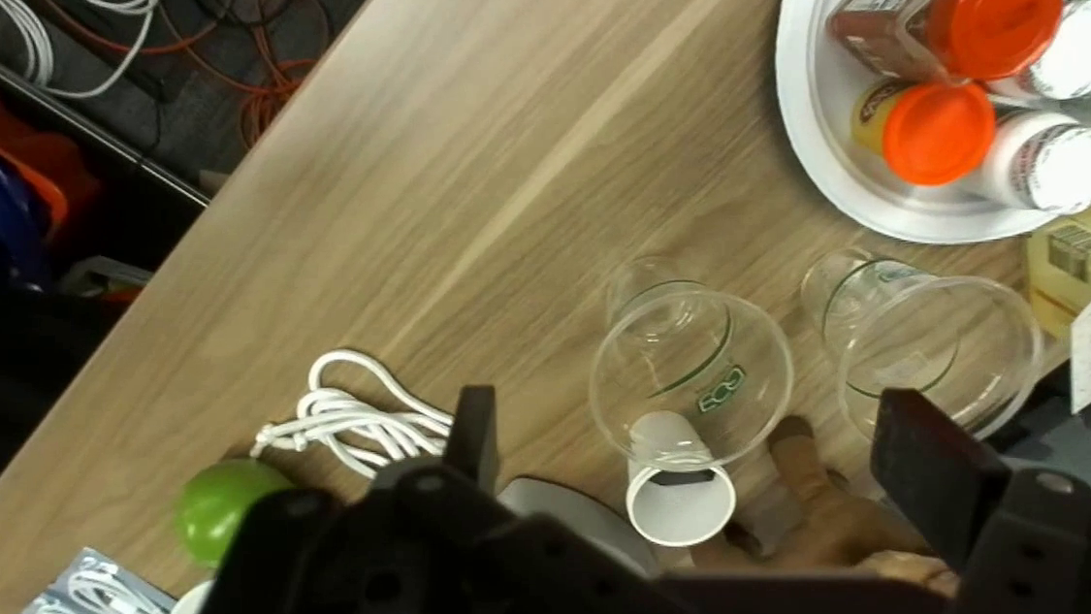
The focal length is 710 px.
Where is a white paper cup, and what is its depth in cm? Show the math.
Pixel: (683, 509)
Opposite edges: (629, 432), (710, 538)
Size in the image = sqrt((710 - 629)^2 + (538 - 432)^2) = 133 px
Actual size ≈ 7.9 cm
Depth = focal length * actual size / size in the image = 710 * 7.9 / 133 = 42.2 cm
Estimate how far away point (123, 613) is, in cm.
52.7
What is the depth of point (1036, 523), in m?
0.100
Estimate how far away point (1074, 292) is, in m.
0.394
